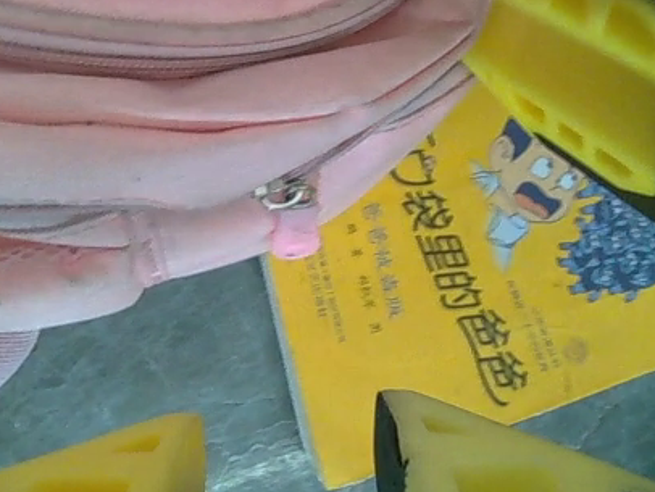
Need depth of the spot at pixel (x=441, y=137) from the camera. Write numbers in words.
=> Two hundred twenty-five millimetres
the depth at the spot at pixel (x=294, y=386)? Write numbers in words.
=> Two hundred twenty-one millimetres
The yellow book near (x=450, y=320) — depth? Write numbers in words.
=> Two hundred twenty-eight millimetres
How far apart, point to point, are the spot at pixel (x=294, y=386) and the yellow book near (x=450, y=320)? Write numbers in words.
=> Fifty-nine millimetres
